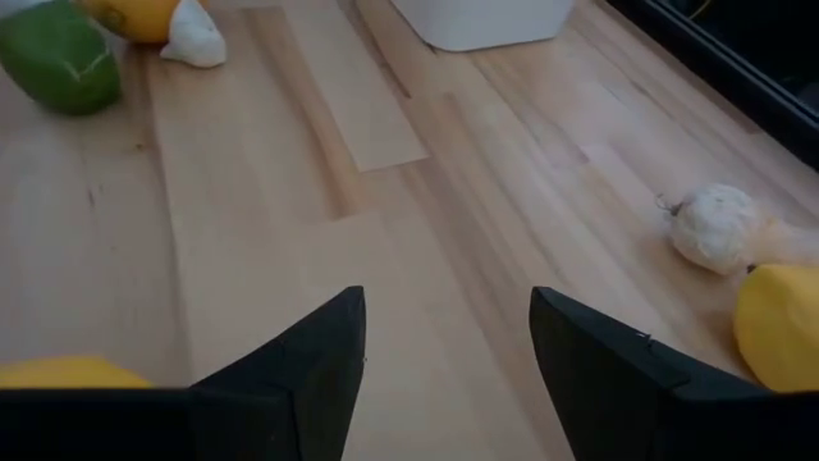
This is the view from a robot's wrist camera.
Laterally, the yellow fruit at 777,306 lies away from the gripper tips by 13.7cm right.
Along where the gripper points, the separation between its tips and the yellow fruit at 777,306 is 5.1cm.
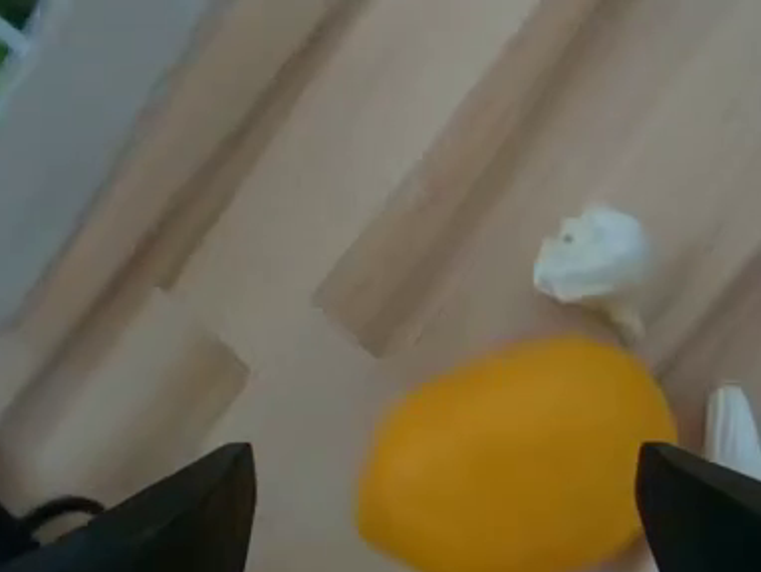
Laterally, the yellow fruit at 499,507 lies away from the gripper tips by 1.3cm right.
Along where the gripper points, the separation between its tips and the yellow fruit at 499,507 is 3.0cm.
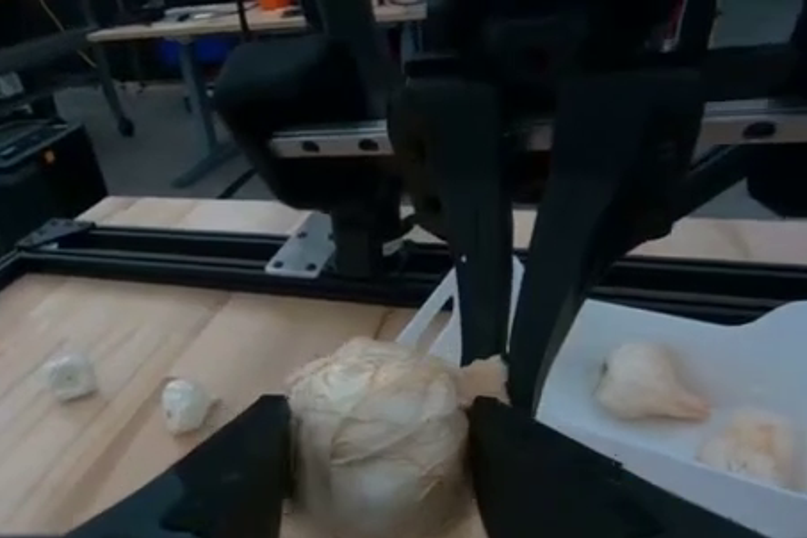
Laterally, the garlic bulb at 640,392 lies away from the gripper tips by 16.2cm right.
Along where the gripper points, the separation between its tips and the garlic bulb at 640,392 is 19.5cm.
